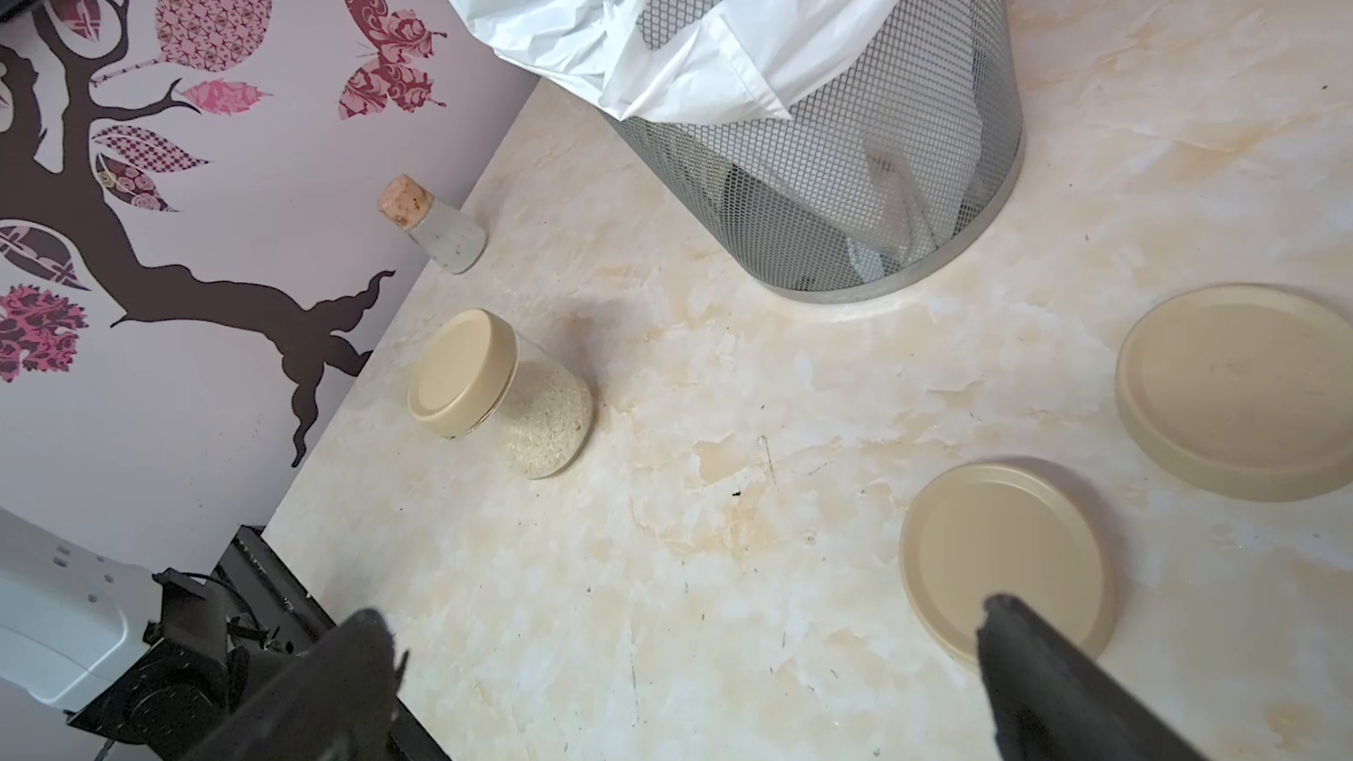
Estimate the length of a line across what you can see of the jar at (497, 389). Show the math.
True size ≈ 12.8 cm
Opposite edges: (423, 353), (586, 434)
Apparent size = √((586 − 423)² + (434 − 353)²) = 182 px
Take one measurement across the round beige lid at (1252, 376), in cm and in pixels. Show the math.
True size ≈ 8.5 cm
Opposite edges: (1252, 286), (1252, 499)
Apparent size = 499 − 286 = 213 px
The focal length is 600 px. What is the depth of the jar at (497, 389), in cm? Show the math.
Distance from the camera = focal length × true size ÷ apparent size = 600 × 12.8 ÷ 182 = 42.2 cm
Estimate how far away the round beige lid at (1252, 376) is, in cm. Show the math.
Distance from the camera = focal length × true size ÷ apparent size = 600 × 8.5 ÷ 213 = 23.9 cm
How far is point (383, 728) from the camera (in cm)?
9.3
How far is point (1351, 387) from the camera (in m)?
0.230
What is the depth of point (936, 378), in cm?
33.8
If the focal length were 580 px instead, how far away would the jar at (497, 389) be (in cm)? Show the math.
Distance from the camera = focal length × true size ÷ apparent size = 580 × 12.8 ÷ 182 = 40.8 cm
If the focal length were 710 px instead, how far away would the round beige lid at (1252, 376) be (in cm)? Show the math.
Distance from the camera = focal length × true size ÷ apparent size = 710 × 8.5 ÷ 213 = 28.3 cm
